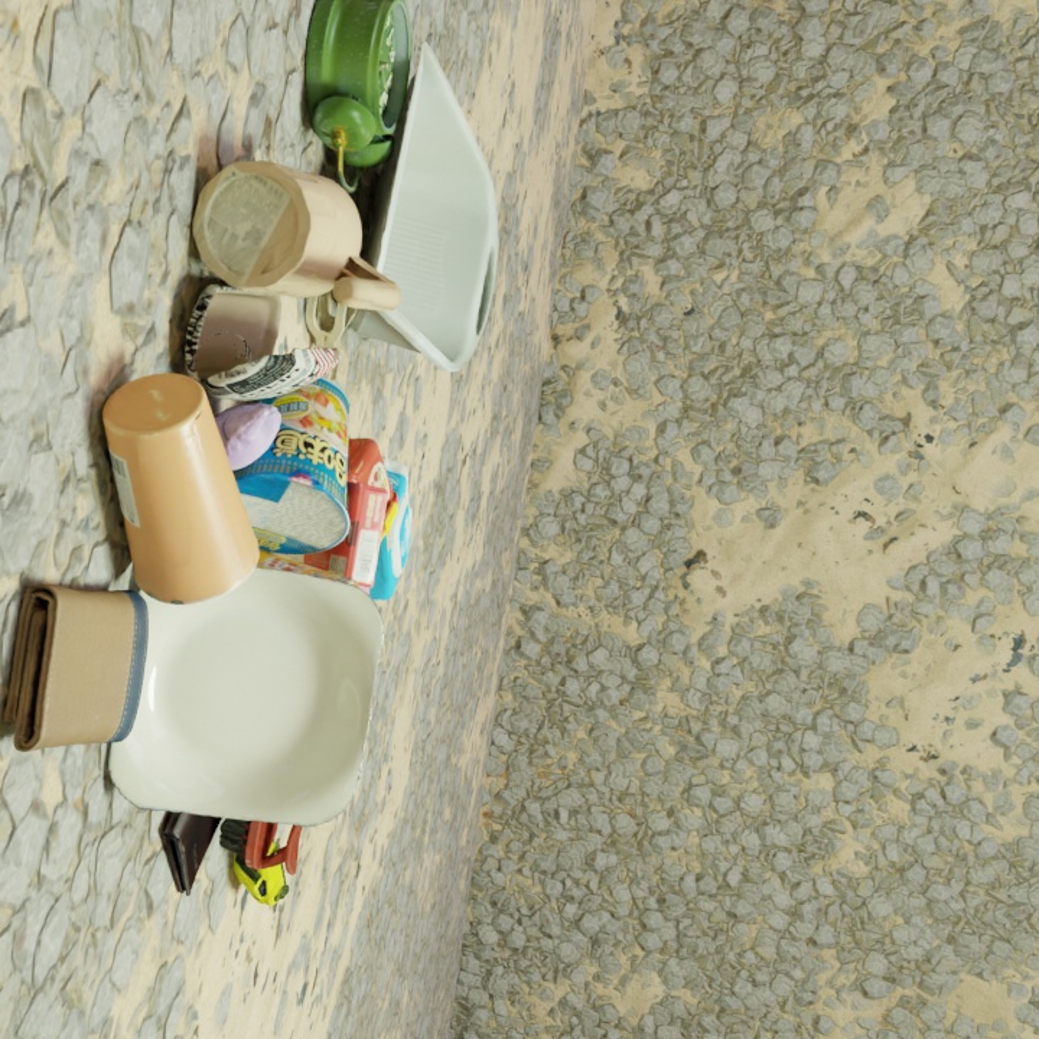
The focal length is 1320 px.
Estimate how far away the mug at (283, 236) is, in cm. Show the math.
Opposite edges: (198, 253), (396, 284)
True span ≈ 13.0 cm
Span in pixels = √((396 − 198)² + (284 − 253)²) = 200 px
Distance = focal length × true span / span in pixels = 1320 × 13.0 / 200 = 85.8 cm
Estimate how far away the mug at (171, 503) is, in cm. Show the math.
Opposite edges: (156, 373), (204, 600)
True span ≈ 13.5 cm
Span in pixels = √((204 − 156)² + (600 − 373)²) = 232 px
Distance = focal length × true span / span in pixels = 1320 × 13.5 / 232 = 76.8 cm
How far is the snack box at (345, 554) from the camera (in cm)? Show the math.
Opposite edges: (261, 555), (373, 581)
True span ≈ 8.9 cm
Span in pixels = √((373 − 261)² + (581 − 555)²) = 115 px
Distance = focal length × true span / span in pixels = 1320 × 8.9 / 115 = 102.2 cm
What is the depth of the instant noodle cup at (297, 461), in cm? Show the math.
Opposite edges: (297, 389), (298, 554)
True span ≈ 12.1 cm
Span in pixels = √((298 − 297)² + (554 − 389)²) = 165 px
Distance = focal length × true span / span in pixels = 1320 × 12.1 / 165 = 96.8 cm
